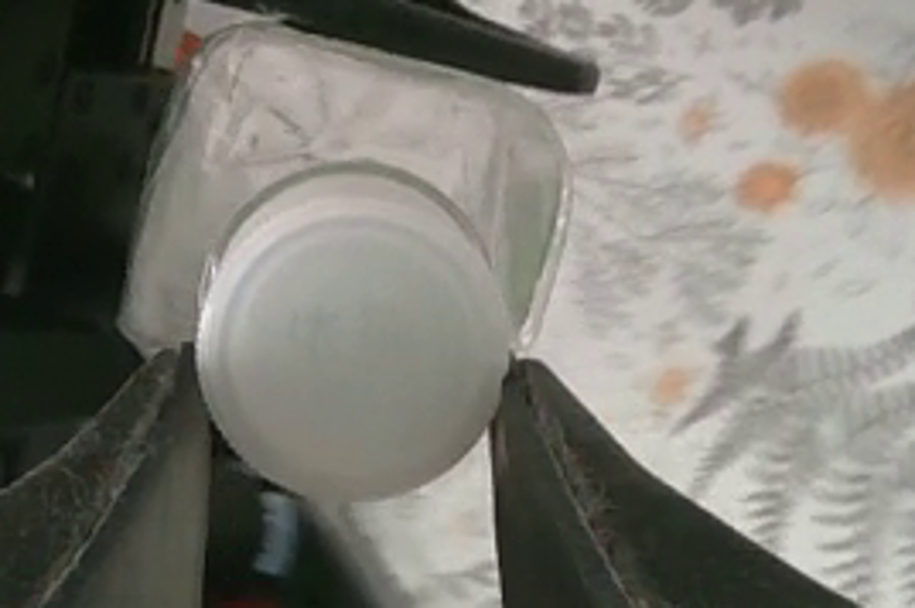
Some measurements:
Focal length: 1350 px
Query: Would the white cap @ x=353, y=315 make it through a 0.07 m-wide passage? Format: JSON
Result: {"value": true}
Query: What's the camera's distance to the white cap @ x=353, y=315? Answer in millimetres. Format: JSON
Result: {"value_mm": 136}
